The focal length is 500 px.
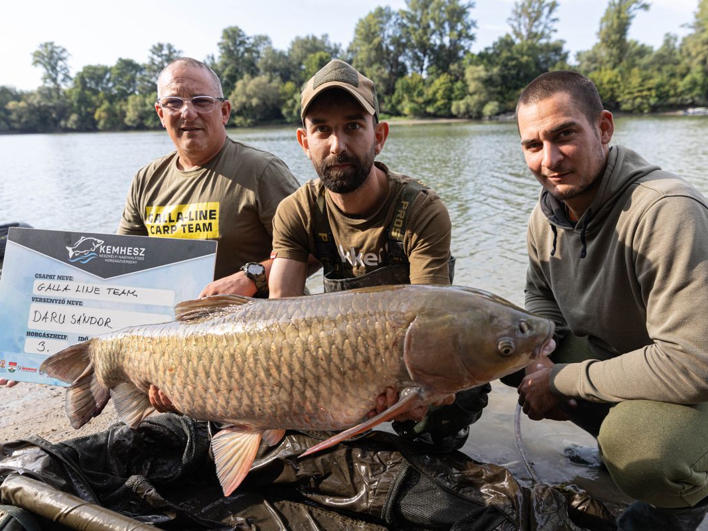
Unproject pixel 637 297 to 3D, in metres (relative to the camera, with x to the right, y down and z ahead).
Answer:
(1.16, 0.13, 2.04)

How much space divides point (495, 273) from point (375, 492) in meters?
5.40

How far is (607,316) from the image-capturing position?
220cm

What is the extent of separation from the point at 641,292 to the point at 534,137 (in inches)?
32.0

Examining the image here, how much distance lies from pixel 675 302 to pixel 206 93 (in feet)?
9.80

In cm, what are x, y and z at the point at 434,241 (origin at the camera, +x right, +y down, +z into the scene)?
(39, -11, 240)

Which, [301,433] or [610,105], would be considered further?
[610,105]

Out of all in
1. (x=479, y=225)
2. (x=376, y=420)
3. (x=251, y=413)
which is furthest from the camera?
(x=479, y=225)

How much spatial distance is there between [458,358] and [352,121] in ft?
4.39

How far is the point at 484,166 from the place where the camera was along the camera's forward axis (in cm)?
1812

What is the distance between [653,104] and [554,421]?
62988 mm

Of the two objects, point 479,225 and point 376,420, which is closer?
point 376,420

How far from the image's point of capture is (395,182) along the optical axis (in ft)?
8.33

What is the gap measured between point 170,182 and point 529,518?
2.93 meters

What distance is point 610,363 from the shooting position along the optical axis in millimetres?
1951

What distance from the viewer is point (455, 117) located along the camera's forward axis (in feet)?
202

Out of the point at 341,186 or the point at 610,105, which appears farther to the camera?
the point at 610,105

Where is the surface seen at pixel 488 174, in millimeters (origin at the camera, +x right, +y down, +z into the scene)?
(4415, -2992, 16361)

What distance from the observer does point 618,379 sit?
1.90m

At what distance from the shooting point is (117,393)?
85.4 inches

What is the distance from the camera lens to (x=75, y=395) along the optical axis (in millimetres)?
2228

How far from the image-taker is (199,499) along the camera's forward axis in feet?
7.34

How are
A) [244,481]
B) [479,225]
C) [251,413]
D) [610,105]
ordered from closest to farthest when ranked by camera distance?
[251,413] → [244,481] → [479,225] → [610,105]
